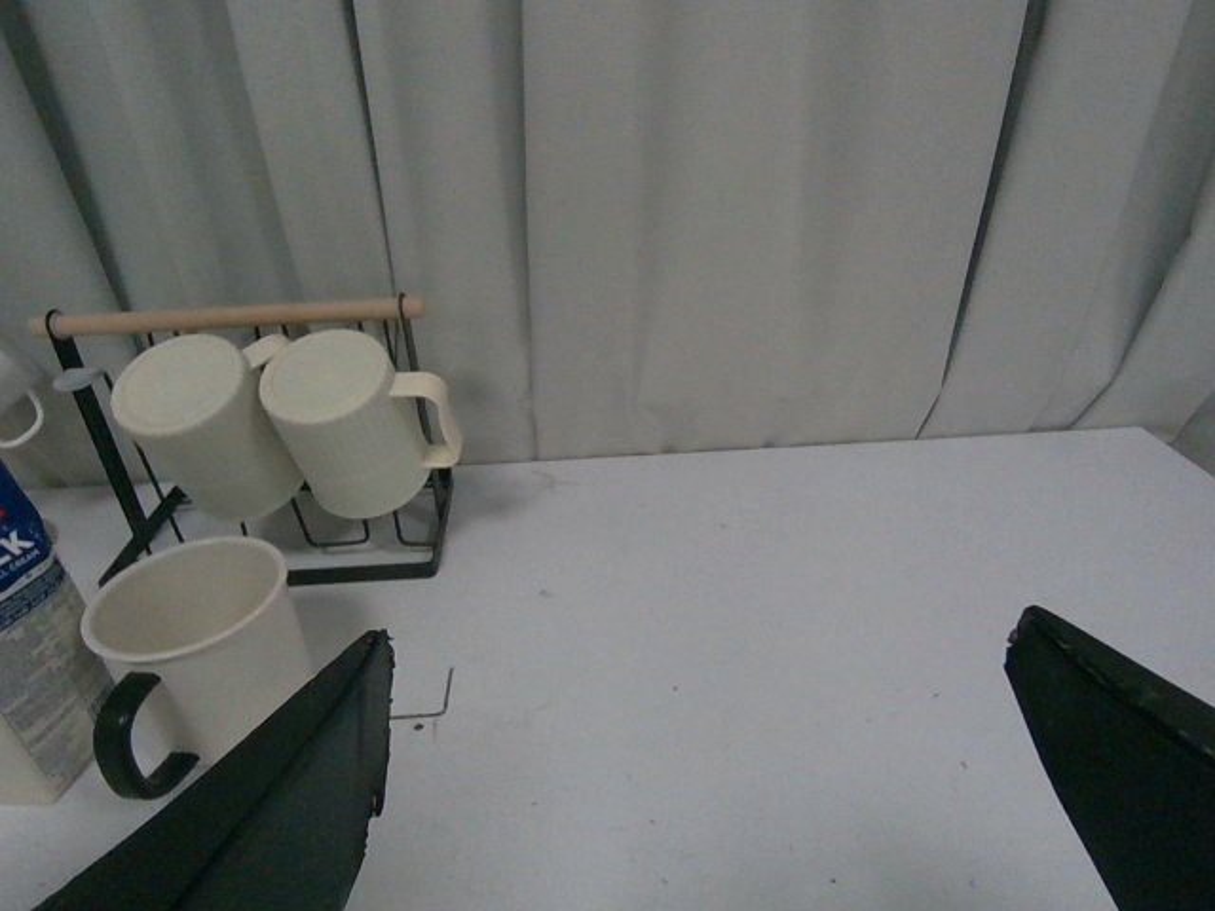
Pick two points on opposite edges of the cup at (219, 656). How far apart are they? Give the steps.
Actual span: about 8.8 cm
Endpoints: (118, 684), (301, 635)
Apparent span = sqrt((301 - 118)^2 + (684 - 635)^2) = 189 px
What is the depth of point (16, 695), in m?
0.351
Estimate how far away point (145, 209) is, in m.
0.503
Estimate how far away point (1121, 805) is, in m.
0.080
